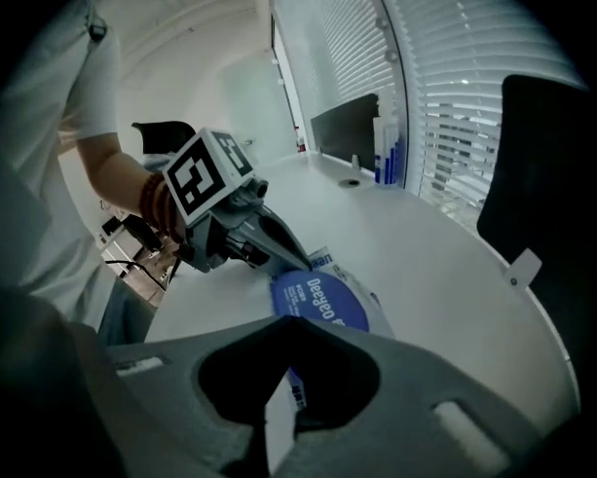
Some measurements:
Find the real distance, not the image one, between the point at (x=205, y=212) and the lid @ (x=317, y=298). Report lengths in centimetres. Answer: Roughly 13 cm.
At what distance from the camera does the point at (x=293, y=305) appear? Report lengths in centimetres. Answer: The camera is 13 cm from the point at (x=293, y=305).
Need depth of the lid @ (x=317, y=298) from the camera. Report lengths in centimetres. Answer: Close to 13 cm.
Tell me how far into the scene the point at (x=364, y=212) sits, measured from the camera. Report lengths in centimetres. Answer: I'd estimate 29 cm.
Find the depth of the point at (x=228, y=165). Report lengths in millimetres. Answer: Depth: 111 mm.
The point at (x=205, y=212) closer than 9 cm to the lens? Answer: no
